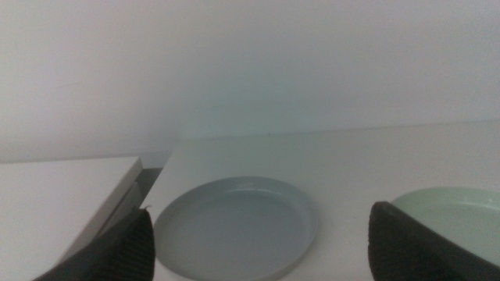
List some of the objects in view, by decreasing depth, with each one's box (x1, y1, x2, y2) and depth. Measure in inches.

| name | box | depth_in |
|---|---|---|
| white cabinet | [0, 157, 142, 280] | 19.4 |
| gray plate | [154, 176, 318, 280] | 16.2 |
| light green plate | [392, 187, 500, 265] | 15.3 |

